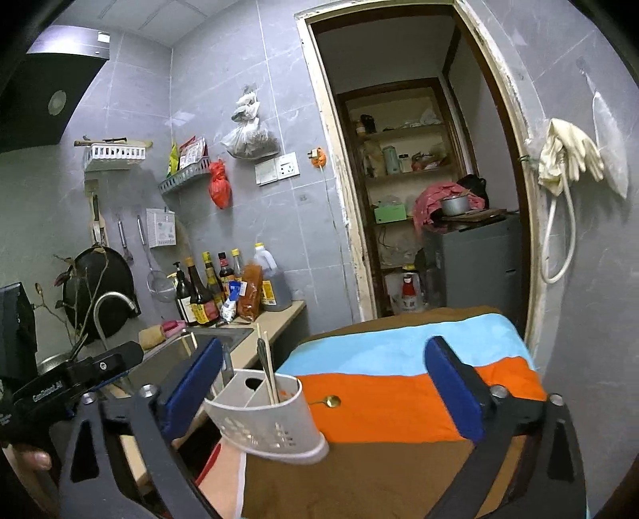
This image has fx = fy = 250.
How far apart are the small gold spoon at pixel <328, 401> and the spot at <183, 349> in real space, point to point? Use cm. That's roughly 68.3 centimeters.
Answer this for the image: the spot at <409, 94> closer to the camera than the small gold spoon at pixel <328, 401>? Nope.
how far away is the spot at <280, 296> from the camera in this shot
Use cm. Depth: 87.2 centimeters.
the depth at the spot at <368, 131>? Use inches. The spot at <368, 131> sits about 72.7 inches away.
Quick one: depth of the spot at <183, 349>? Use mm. It's about 793 millimeters away.
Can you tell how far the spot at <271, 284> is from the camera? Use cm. Maybe 84.7 centimeters.
